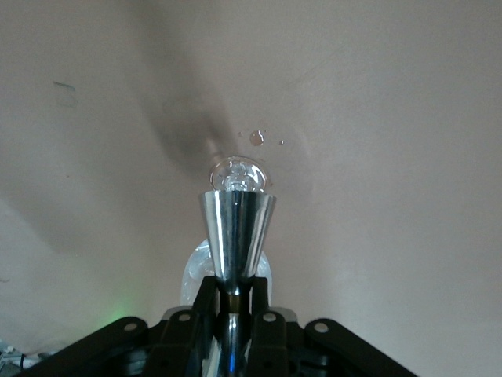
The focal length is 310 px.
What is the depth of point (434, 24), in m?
0.258
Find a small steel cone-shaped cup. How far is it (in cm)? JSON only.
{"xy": [236, 215], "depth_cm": 14.4}
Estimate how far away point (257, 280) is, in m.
0.154
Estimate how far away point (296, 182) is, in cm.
37.2
